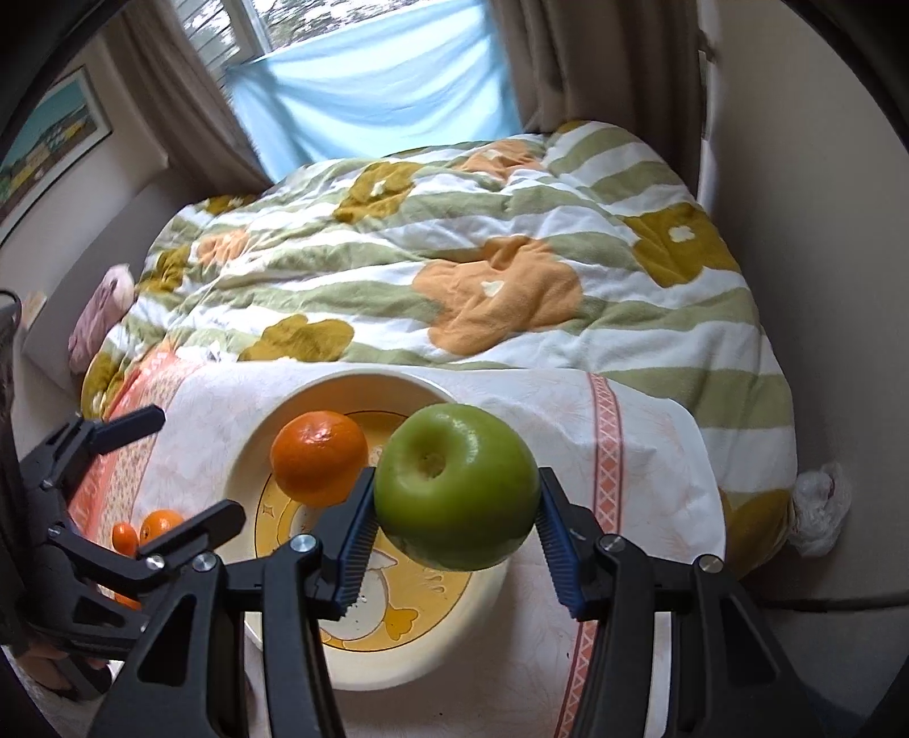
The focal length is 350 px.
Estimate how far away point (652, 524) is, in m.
0.160
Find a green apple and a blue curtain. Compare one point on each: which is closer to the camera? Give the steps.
Green apple: pixel (457, 485), depth ≈ 8.4 cm
Blue curtain: pixel (392, 91), depth ≈ 92.7 cm
Compare the depths: 8.4 < 92.7
Closer to the camera: green apple
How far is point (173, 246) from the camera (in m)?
0.917
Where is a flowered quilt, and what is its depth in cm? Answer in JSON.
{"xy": [454, 272], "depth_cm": 58.2}
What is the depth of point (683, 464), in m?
0.170
